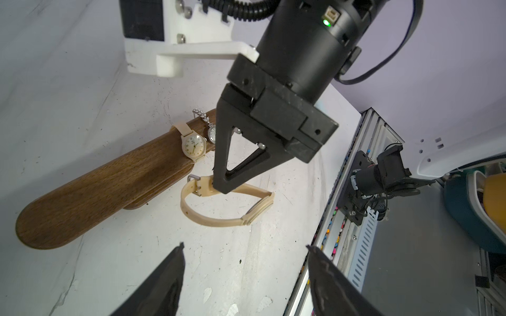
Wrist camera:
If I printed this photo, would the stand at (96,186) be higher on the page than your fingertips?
yes
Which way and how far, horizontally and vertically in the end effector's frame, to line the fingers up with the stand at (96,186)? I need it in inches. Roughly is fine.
6 to the left, 1 down
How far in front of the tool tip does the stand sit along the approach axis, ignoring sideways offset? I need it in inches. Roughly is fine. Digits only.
4
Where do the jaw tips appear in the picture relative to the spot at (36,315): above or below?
above
